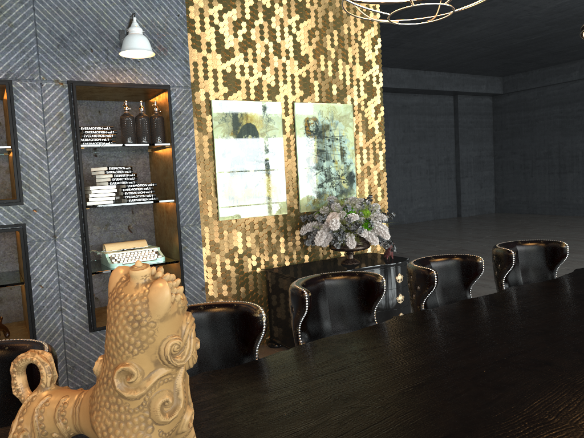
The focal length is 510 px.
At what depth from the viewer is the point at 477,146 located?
16.2m

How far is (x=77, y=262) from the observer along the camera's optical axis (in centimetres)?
371

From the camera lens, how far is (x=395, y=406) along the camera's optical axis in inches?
56.8

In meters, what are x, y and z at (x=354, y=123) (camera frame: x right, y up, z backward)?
(0.66, 0.95, -5.32)

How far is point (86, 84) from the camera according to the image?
365 cm

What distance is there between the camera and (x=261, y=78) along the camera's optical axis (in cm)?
474

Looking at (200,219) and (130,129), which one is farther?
(200,219)

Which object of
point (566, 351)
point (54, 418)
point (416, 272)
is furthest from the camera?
point (416, 272)

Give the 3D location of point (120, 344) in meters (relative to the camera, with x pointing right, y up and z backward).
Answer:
(-0.33, -0.25, -0.97)

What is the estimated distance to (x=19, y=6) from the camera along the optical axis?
346cm

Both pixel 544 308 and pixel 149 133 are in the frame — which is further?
pixel 149 133

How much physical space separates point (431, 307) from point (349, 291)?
516 millimetres

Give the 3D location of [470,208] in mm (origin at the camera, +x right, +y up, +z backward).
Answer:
(5718, 174, -16174)

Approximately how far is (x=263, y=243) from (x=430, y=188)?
38.1ft

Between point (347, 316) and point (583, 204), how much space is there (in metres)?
14.3

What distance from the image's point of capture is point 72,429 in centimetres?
109

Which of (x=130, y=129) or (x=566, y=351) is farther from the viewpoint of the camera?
(x=130, y=129)

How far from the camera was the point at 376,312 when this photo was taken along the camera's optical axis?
185 inches

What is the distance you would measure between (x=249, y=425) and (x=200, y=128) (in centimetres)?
341

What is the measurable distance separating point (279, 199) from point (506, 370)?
336cm

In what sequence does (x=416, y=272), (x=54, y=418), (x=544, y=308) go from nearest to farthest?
(x=54, y=418) < (x=544, y=308) < (x=416, y=272)

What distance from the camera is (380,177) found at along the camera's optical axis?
18.2ft

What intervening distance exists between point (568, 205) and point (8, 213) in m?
15.0
